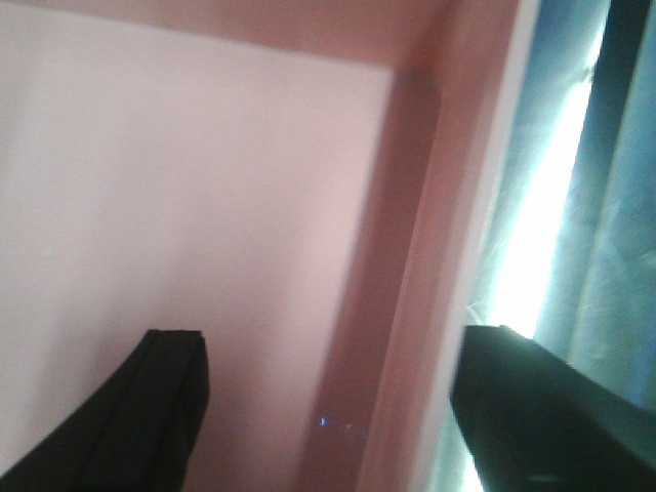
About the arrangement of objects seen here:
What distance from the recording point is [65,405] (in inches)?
8.42

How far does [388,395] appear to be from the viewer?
20.4 centimetres

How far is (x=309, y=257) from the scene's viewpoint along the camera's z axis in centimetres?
21.7

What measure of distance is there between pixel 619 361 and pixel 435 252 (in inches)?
3.97

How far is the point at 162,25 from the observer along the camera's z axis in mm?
237

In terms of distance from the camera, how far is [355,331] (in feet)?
0.694

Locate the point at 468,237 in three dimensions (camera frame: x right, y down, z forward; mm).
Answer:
(37, 2, 132)

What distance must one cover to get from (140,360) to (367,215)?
0.136 m

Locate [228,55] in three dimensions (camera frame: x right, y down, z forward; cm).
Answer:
(-4.5, -8.0, 23.3)

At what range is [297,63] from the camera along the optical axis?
0.751ft

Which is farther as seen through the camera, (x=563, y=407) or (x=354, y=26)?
(x=354, y=26)

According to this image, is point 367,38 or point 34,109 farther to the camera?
point 34,109

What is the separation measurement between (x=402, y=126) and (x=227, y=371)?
129 millimetres

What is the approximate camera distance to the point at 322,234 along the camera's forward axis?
0.218 metres

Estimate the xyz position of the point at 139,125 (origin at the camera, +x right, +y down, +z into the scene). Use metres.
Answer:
(-0.085, -0.047, 0.232)

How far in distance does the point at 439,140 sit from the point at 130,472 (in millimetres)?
178

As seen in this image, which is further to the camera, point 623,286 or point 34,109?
point 34,109

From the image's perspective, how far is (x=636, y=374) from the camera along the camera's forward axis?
20.1 centimetres

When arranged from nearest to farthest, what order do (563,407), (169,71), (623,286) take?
1. (563,407)
2. (623,286)
3. (169,71)

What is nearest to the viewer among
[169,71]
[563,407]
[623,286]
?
[563,407]

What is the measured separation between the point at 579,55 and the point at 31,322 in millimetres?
264

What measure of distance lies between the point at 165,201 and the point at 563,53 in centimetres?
18.5

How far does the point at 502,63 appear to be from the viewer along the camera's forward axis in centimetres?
12.1
